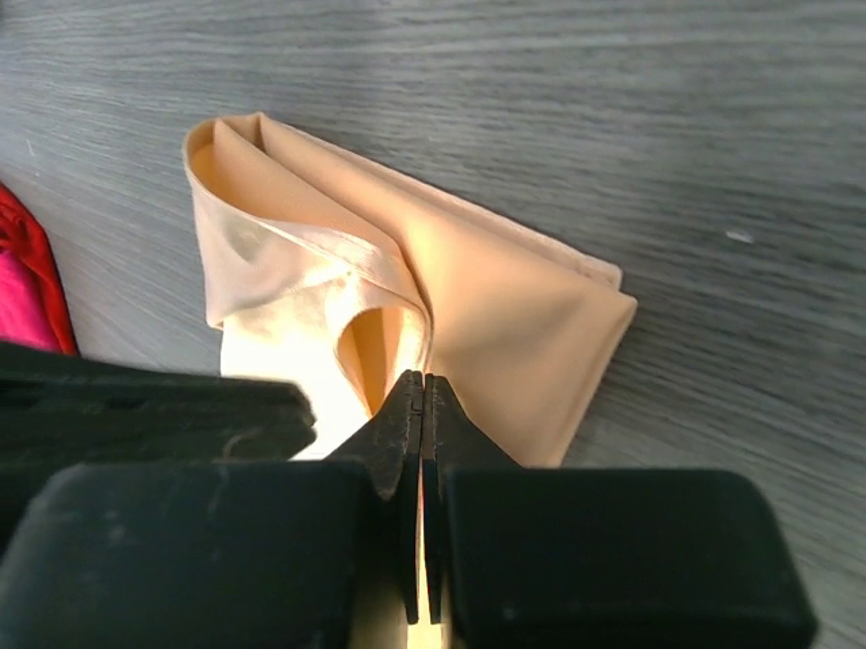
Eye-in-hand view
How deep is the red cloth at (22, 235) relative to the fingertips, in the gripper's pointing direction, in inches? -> 8.7 in
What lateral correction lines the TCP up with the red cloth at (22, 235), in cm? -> Left by 31.0 cm
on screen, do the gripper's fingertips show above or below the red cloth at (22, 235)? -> Below
